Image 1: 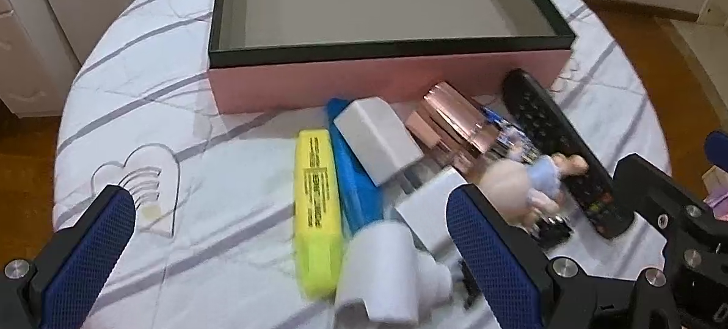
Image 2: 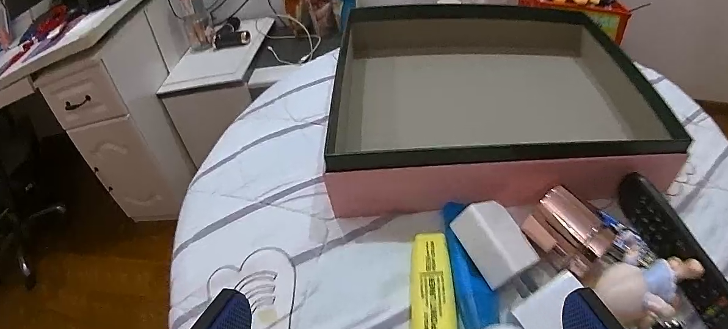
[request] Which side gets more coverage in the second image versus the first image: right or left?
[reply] Left.
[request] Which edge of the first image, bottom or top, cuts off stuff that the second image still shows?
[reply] Top.
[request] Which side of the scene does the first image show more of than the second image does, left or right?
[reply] Right.
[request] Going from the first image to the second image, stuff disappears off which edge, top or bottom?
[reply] Bottom.
